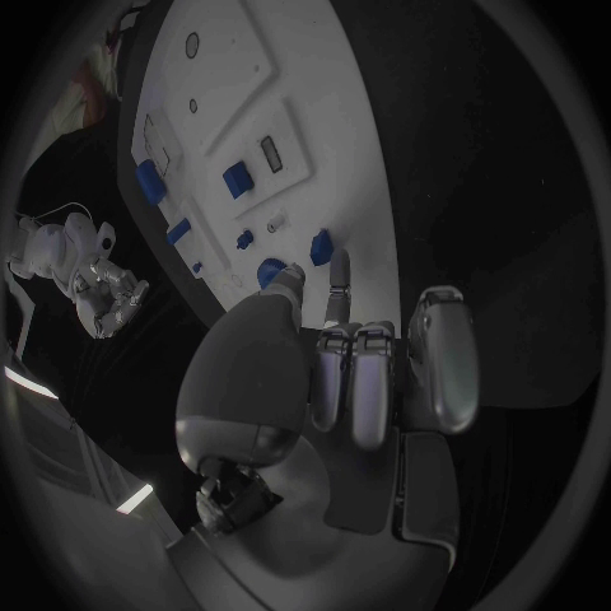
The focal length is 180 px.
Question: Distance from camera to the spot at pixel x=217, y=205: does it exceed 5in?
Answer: yes

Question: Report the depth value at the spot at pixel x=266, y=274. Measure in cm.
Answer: 20.8

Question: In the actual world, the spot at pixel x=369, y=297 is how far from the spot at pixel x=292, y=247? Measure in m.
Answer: 0.093

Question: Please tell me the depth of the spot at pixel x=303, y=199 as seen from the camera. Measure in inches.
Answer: 5.5

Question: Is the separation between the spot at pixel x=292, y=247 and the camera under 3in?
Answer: no

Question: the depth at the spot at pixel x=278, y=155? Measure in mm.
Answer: 113

